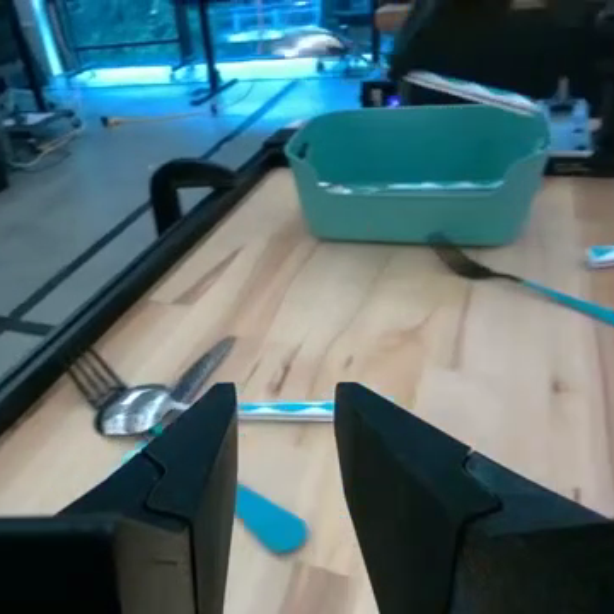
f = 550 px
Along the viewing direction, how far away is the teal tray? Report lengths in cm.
~53.1 centimeters

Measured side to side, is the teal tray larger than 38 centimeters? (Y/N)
N

